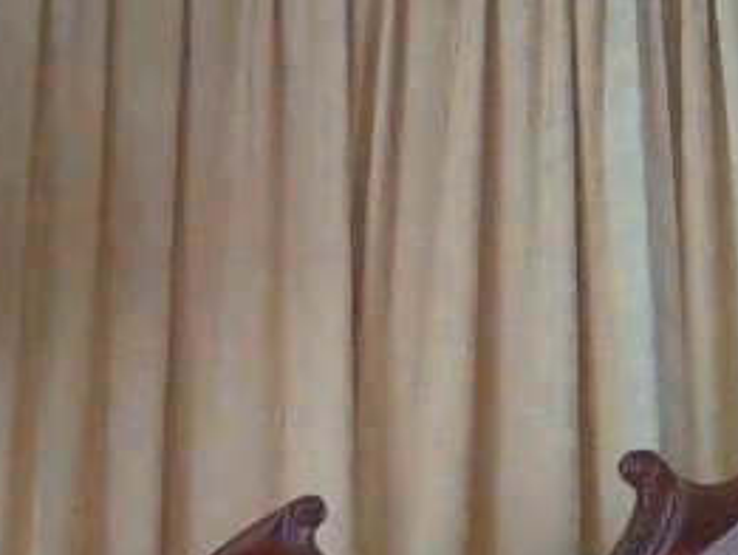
distance camera the spot at (202, 222)
I need it in centimetres. Just the number. -> 244
Tell me the distance from the viewpoint to the spot at (224, 208). I need it in centimetres. Just the number. -> 245
Could you estimate how far the spot at (476, 142) is from the camera (centimetres)? Just the number. -> 249
For this image, determine the depth of the spot at (179, 259). I need it in centimetres. Just the number. -> 243
Give me the depth of the spot at (507, 205). I need it in centimetres. Just the number. -> 248
Quick check: how far is the spot at (476, 142) from the spot at (202, 222) (centimetres)? Just the number. -> 63
